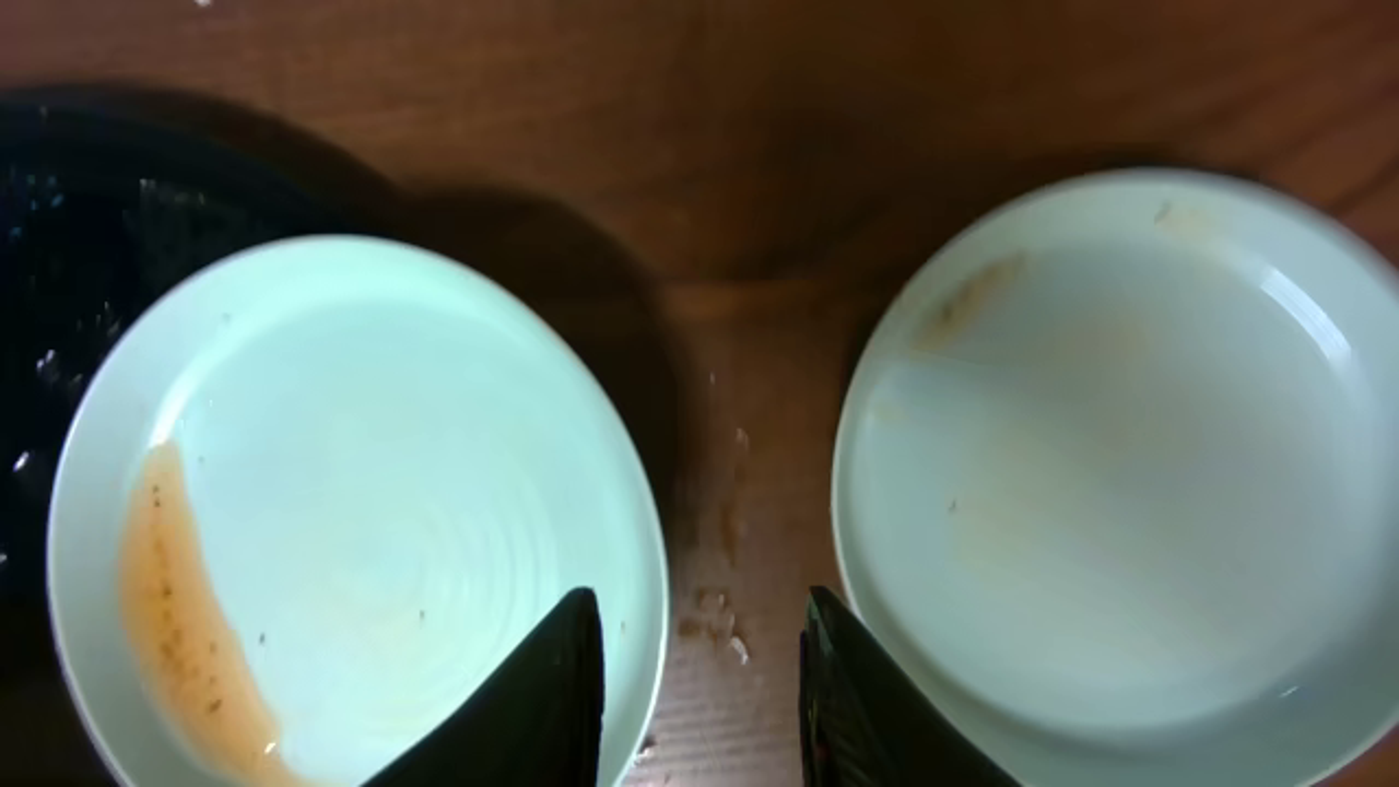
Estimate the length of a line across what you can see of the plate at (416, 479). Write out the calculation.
Real span ~ 18.0 cm
Edges: (51, 510), (654, 510)
Span in the image = 654 - 51 = 603 px
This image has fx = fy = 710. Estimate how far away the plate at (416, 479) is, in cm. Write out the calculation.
Distance = focal length * real span / span in the image = 710 * 18.0 / 603 = 21.2 cm
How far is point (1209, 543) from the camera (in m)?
0.221
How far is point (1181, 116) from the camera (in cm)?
22.5
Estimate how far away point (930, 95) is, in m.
0.227
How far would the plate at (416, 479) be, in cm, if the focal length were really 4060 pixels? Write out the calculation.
Distance = focal length * real span / span in the image = 4060 * 18.0 / 603 = 121.2 cm
